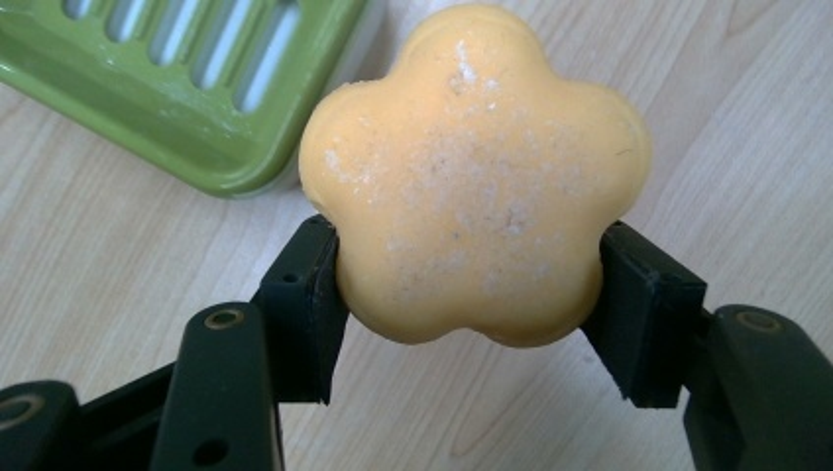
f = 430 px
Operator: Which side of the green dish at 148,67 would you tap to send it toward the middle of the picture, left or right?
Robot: left
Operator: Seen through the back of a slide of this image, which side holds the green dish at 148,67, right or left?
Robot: right
